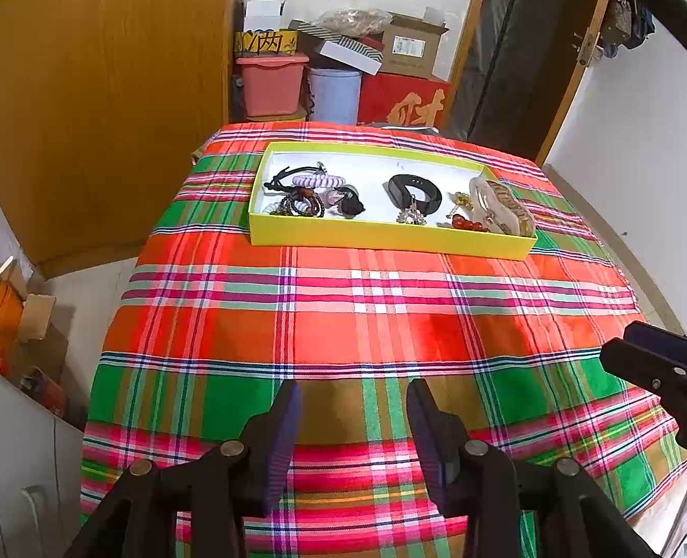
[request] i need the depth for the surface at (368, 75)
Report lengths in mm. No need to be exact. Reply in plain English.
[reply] Roughly 980 millimeters.
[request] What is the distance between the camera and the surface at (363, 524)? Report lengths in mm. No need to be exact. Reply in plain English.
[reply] The camera is 133 millimeters from the surface at (363, 524).
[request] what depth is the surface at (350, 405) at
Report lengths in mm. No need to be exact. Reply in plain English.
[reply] Close to 183 millimeters.
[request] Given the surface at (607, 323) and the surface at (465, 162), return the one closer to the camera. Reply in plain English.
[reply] The surface at (607, 323), by the look of it.
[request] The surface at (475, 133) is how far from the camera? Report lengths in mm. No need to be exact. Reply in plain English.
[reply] Its depth is about 1787 millimeters.
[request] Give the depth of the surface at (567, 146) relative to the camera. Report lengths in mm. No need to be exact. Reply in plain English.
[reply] Depth: 1571 millimeters.
